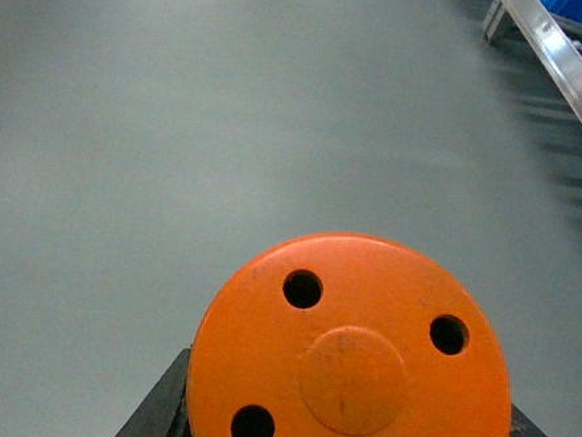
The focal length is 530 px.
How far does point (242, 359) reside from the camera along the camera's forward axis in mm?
72

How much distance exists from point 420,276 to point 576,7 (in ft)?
7.016

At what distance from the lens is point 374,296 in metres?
0.074

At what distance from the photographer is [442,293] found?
76mm

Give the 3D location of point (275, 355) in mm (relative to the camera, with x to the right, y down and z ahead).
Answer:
(-2, 19, 72)

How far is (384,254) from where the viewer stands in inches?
3.00

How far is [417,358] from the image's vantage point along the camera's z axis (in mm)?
73

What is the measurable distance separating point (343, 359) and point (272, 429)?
0.013m

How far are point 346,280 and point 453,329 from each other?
0.70 inches

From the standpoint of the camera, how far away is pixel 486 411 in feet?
0.237

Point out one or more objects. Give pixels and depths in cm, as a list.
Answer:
- orange cap (350,387): 7.0 cm

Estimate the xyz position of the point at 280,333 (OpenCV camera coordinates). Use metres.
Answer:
(-0.002, 0.016, 0.073)

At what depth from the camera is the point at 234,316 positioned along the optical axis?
0.074 meters

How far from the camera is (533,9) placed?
1898 millimetres
